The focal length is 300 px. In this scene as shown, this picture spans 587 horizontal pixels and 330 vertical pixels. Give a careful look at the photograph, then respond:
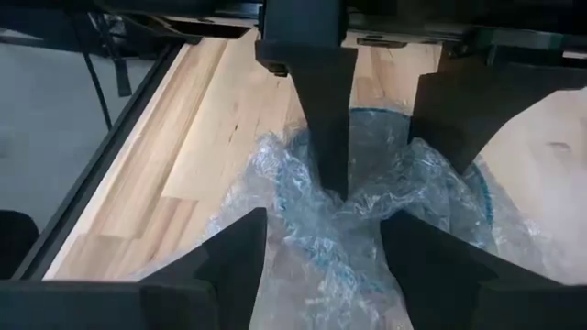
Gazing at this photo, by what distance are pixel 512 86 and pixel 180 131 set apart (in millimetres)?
249

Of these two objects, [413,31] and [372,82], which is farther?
[372,82]

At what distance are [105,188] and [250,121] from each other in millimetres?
132

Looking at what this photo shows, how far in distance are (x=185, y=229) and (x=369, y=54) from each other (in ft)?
0.900

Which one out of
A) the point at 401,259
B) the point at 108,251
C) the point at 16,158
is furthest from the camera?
the point at 16,158

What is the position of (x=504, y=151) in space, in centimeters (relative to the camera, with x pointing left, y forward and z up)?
(-18.5, 26.1, 1.3)

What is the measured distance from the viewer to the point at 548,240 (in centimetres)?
21.1

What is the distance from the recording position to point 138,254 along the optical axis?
203 mm

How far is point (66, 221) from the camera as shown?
0.714 feet

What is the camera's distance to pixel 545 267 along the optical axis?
0.656 ft

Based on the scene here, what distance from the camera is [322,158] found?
11.8cm

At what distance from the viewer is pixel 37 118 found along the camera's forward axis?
134.2 centimetres

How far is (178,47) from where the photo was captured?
13.90 inches

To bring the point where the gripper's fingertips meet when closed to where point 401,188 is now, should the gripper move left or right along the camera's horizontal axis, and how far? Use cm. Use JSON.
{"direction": "right", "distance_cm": 3.1}

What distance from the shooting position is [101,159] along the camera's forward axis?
25.3cm

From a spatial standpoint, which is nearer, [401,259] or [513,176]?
[401,259]

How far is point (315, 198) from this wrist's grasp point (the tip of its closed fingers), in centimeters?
1.0

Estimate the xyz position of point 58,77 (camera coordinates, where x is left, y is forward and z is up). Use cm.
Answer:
(122.2, 151.3, 46.1)

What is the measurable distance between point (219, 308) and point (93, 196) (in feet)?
0.735

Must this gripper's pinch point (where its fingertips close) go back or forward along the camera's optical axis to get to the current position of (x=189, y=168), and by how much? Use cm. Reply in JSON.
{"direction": "forward", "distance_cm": 13.8}

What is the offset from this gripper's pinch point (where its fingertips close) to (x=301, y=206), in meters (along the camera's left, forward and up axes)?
(0.008, 0.006, 0.003)

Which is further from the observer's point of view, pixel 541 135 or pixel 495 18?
pixel 541 135

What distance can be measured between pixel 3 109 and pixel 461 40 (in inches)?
75.49

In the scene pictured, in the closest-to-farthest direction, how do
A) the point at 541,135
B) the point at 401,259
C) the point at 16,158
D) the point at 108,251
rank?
the point at 401,259
the point at 108,251
the point at 541,135
the point at 16,158

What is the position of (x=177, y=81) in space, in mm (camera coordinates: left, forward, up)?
(126, 316, 92)

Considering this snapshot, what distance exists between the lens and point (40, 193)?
3.646 feet
